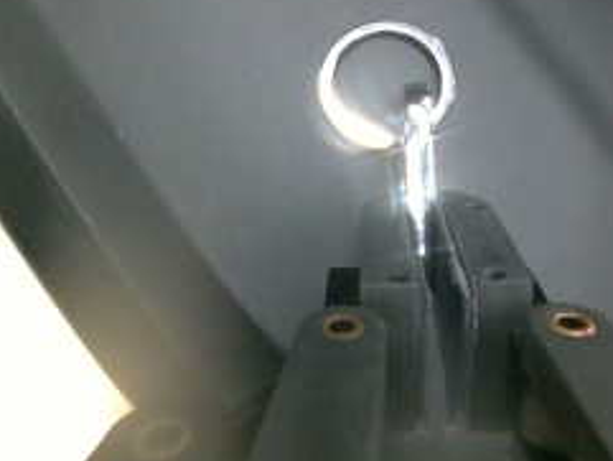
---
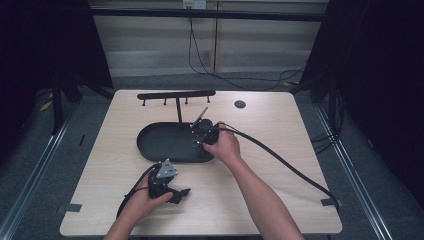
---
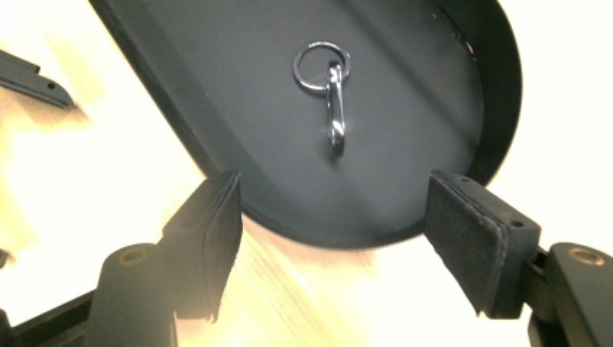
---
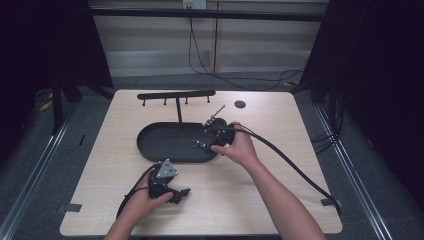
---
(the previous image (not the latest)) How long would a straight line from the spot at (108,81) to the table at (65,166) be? 0.051 m
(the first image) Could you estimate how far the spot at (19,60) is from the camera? 0.132 m
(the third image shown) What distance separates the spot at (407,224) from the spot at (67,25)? 0.215 m
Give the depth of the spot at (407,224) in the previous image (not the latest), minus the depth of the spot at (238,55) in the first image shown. 0.027 m
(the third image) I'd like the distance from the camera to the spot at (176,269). 0.069 m
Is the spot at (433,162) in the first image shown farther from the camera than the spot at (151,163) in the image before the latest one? Nope
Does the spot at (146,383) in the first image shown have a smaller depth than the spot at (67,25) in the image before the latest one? Yep
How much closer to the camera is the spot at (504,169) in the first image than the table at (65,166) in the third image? 0.038 m
